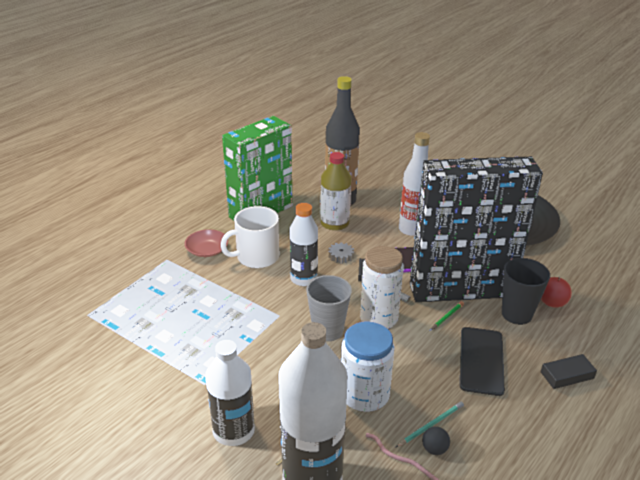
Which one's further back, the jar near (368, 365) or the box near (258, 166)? the box
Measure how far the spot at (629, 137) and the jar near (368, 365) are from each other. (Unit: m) 1.25 metres
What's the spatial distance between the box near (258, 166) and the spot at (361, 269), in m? 0.32 metres
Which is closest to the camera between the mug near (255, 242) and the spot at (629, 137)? the mug near (255, 242)
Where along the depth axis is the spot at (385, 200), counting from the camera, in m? 1.64 metres
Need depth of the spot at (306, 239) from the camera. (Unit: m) 1.32 metres
